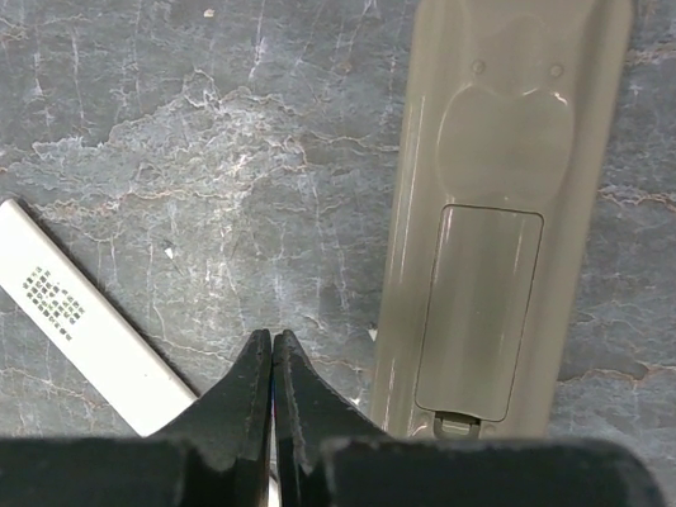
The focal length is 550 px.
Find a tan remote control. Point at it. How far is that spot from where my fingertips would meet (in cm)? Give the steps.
Where the fingertips would meet: pixel (272, 340), depth ≈ 15.0 cm
Tan remote control: pixel (521, 34), depth ≈ 12.4 cm
Ahead = object depth - fingertip depth = 12.4 - 15.0 = -2.6 cm
Right of the fingertips ≈ 5.7 cm
Down from the fingertips ≈ -7.2 cm
Total distance = √(ahead² + right² + down²) = √((-2.6)² + 5.7² + (-7.2)²) = 9.5 cm
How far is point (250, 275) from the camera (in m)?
0.18
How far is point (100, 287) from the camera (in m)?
0.20
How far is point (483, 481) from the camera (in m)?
0.03
